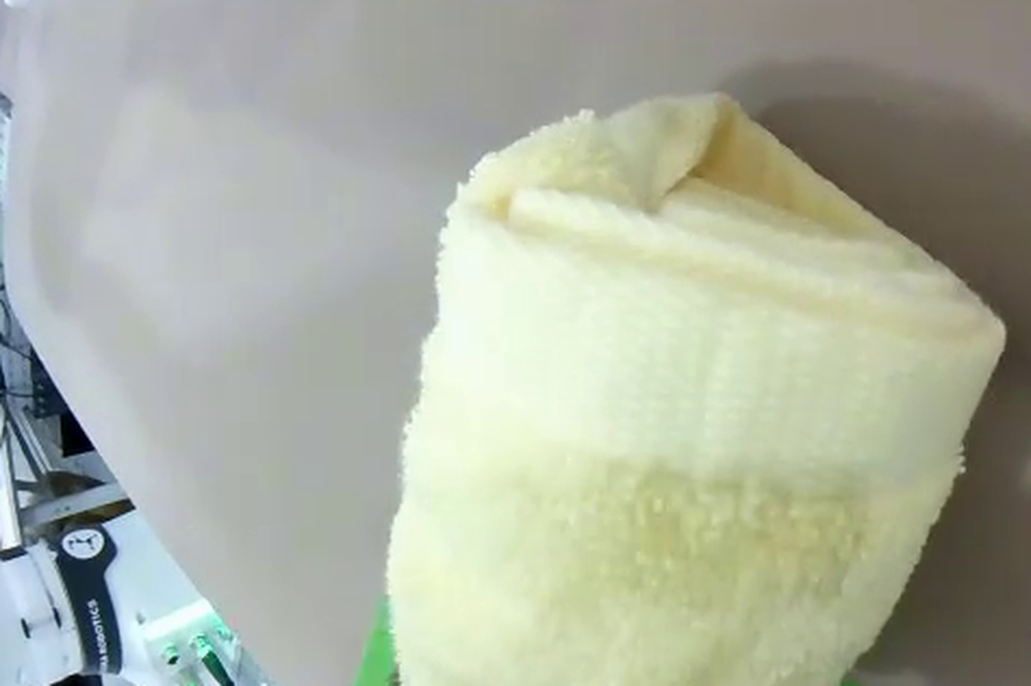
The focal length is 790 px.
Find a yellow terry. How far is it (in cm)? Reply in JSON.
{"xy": [671, 554], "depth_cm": 9.3}
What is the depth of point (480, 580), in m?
0.098
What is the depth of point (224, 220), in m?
0.259
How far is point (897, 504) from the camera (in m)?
0.099
